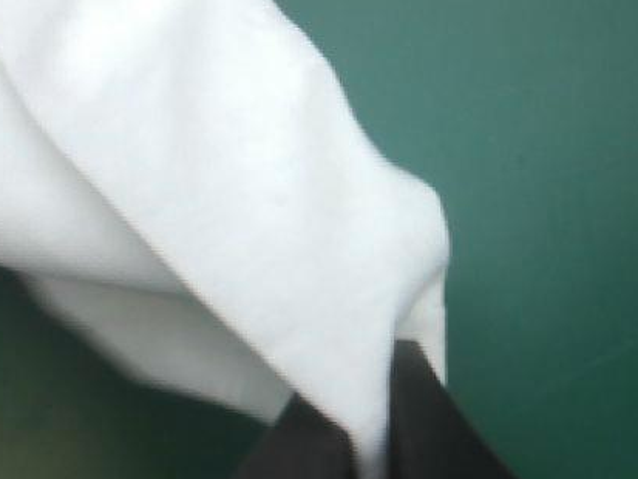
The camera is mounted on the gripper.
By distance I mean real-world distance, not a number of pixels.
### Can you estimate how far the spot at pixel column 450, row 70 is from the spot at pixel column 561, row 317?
8.6 cm

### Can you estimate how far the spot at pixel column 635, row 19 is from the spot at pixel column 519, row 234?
7.7 cm

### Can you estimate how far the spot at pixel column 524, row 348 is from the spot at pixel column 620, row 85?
8.8 cm

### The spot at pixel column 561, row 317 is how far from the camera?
24.0 cm

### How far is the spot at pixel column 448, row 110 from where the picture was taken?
23.3 cm

